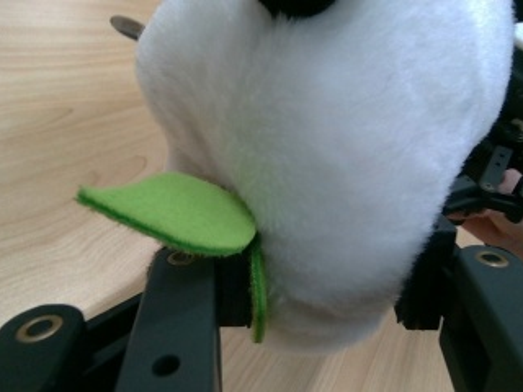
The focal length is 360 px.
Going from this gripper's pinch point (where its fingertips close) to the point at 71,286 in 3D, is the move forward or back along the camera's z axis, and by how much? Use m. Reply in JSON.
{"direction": "forward", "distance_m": 0.081}

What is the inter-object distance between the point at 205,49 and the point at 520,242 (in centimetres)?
32.4

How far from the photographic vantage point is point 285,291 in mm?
76

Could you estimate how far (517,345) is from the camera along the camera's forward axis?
0.047 meters

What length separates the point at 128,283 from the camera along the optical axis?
20.8 centimetres

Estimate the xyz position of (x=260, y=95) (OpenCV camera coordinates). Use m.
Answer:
(0.000, -0.018, 0.062)

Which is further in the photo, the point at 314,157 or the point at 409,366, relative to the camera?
the point at 409,366

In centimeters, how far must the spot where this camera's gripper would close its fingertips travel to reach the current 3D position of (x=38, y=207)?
17.6

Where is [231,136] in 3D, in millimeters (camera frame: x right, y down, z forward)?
(-6, -12, 70)

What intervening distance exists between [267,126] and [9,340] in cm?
5.2

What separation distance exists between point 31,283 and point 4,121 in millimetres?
120

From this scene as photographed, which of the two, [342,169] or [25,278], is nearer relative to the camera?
[342,169]

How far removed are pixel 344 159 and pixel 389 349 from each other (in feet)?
0.884

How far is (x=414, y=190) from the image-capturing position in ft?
0.215

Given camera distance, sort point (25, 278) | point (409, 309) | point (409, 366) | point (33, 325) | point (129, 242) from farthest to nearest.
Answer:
point (409, 366)
point (129, 242)
point (25, 278)
point (409, 309)
point (33, 325)

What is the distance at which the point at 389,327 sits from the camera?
29.8cm

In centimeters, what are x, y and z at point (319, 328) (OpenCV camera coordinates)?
(1.3, 3.0, 8.0)

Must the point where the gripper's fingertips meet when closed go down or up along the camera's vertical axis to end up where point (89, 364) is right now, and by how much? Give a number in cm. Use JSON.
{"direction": "down", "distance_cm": 2.6}

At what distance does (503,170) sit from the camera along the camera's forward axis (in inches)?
9.08

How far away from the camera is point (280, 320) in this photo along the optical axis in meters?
0.079

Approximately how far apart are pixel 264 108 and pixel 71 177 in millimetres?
214

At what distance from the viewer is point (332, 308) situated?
0.076 m

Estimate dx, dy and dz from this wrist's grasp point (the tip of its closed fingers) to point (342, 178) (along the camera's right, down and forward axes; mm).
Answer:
(-1, -5, -48)

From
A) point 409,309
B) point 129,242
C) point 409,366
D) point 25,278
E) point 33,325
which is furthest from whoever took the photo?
point 409,366

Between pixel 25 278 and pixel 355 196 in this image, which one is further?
pixel 25 278

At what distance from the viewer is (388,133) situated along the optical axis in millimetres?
60
